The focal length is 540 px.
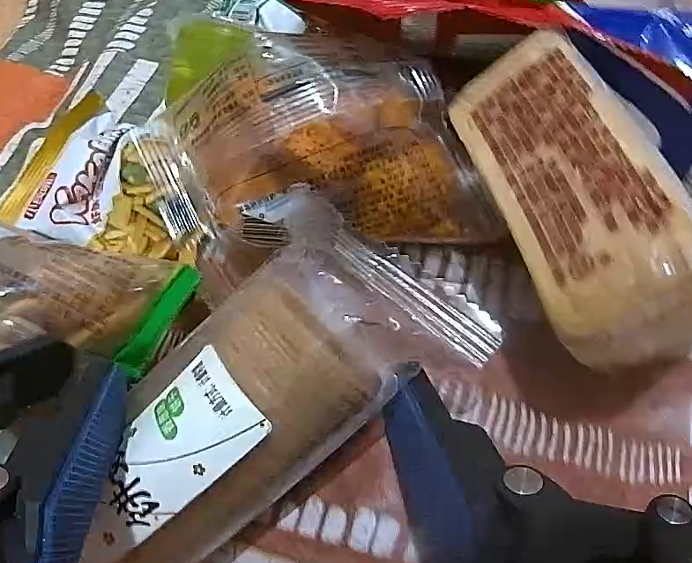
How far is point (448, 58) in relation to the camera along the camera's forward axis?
5.36 inches

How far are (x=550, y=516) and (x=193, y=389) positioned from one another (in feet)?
0.221

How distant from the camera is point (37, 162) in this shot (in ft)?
0.584

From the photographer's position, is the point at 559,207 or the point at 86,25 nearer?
the point at 559,207

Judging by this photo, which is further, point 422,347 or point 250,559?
point 422,347

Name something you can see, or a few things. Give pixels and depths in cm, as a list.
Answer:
- long cracker sleeve (259, 390): 9.8 cm

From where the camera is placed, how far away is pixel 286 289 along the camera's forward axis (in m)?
0.111

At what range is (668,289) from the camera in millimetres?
89

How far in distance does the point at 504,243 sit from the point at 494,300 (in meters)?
0.018

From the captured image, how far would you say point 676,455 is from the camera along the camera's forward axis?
113mm

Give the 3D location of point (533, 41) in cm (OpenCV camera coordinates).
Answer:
(4.8, -5.7, 12.0)

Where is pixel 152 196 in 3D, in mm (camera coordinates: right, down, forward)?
(-62, -27, 166)

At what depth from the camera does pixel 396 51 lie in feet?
0.449

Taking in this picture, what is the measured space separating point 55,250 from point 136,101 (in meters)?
0.116

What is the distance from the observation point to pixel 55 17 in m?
0.290

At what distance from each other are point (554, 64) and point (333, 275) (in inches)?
2.83

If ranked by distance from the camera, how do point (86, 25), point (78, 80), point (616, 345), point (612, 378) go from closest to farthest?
point (616, 345), point (612, 378), point (78, 80), point (86, 25)

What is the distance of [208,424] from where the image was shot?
9.6 centimetres
